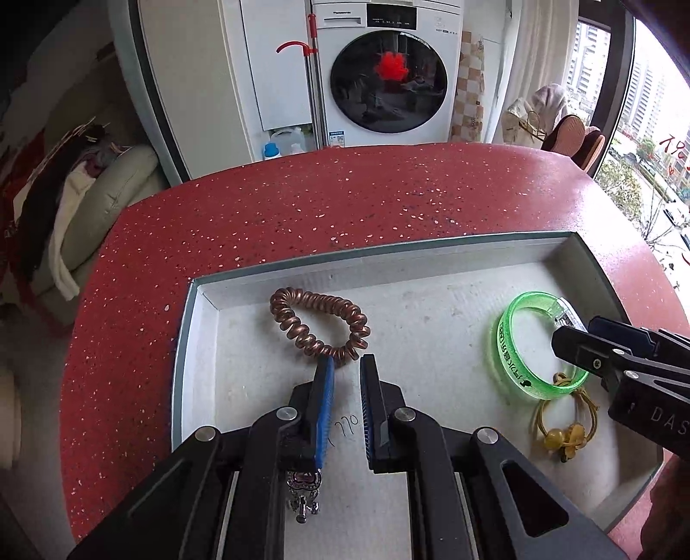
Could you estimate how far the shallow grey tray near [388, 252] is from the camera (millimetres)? 153mm
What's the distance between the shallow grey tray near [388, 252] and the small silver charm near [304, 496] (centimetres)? 14.0cm
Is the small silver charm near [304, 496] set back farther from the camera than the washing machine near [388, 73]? No
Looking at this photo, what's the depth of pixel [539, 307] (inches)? 6.1in
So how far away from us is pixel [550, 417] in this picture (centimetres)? 11.5cm
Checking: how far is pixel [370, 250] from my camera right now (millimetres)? 152mm
